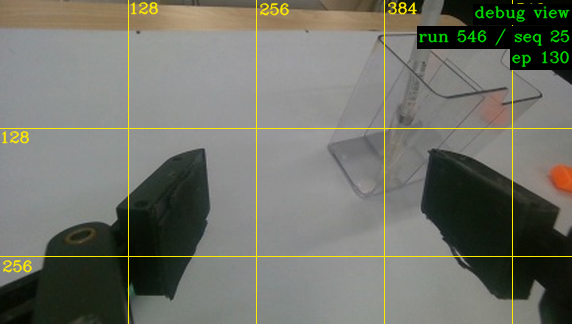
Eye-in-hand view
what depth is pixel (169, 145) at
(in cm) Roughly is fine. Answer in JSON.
{"answer_cm": 22}
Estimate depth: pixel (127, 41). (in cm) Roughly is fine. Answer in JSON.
{"answer_cm": 29}
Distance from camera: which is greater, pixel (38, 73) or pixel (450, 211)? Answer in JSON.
{"answer": "pixel (38, 73)"}
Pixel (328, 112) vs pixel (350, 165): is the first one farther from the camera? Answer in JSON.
{"answer": true}
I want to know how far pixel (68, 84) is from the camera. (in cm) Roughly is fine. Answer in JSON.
{"answer_cm": 24}
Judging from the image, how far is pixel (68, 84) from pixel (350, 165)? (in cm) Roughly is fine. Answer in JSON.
{"answer_cm": 24}
